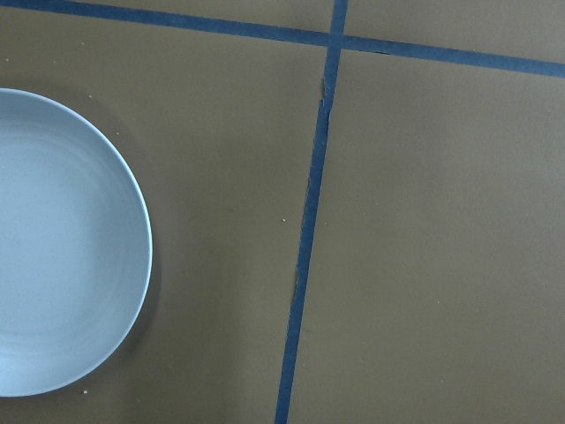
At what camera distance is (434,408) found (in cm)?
32.7

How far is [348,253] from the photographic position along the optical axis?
318 millimetres

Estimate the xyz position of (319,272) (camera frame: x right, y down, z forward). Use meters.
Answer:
(0.029, 0.049, 0.320)

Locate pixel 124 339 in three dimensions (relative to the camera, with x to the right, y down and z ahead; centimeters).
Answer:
(-12.6, 10.3, 32.4)

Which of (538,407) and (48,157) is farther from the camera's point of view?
(538,407)

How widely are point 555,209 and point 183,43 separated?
12.32 inches

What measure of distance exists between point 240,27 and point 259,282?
19.4cm

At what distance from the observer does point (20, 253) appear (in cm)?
31.3

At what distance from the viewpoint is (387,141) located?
12.26 inches

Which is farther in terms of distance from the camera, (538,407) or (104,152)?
(538,407)

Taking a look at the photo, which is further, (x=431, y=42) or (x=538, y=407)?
(x=538, y=407)

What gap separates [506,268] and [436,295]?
0.191ft

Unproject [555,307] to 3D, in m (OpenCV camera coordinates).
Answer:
(0.216, 0.077, 0.320)

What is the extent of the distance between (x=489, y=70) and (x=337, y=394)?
0.912 feet

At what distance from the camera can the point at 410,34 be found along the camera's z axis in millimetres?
305

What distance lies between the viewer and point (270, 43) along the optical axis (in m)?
0.307

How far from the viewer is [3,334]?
31.5cm

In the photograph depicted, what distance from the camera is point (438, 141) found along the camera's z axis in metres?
0.311

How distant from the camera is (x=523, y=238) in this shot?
0.316m

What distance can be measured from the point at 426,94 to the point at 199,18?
181 mm

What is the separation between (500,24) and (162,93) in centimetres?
25.9
